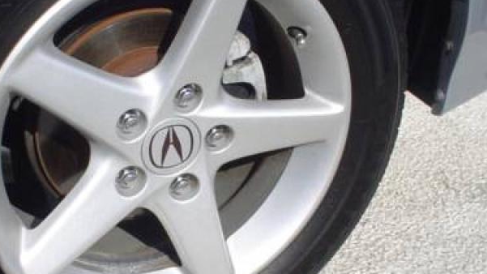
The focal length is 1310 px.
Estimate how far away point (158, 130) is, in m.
1.453
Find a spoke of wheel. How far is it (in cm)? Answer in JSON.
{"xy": [76, 91], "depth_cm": 139.5}
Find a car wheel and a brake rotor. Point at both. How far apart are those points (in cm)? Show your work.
Car wheel: at (133, 100), depth ≈ 142.5 cm
Brake rotor: at (106, 55), depth ≈ 149.0 cm
Offset across the image ≈ 6.3 cm
Depth offset = 149.0 - 142.5 = 6.5 cm
Total distance = √(offset across the image² + depth offset²) = √(6.3² + 6.5²) = 9.1 cm
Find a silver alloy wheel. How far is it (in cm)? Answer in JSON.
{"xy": [166, 141], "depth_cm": 146.4}
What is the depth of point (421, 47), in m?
1.662
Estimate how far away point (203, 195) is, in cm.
152.7
